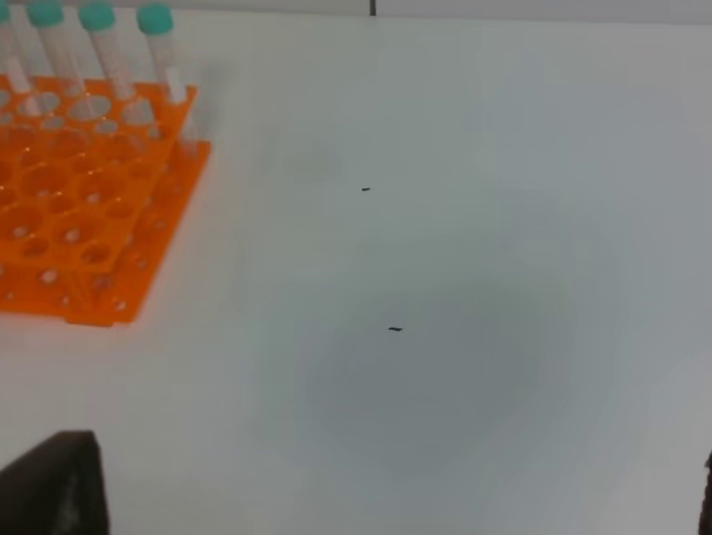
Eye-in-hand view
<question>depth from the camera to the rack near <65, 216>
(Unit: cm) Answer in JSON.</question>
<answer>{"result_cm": 47.5}</answer>
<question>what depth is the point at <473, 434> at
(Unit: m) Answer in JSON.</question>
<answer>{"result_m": 0.422}</answer>
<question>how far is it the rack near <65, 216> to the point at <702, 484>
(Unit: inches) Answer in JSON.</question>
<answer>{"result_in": 14.9}</answer>
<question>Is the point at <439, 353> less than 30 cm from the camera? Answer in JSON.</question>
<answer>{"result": false}</answer>
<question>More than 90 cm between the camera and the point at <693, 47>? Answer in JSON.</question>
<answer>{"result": false}</answer>
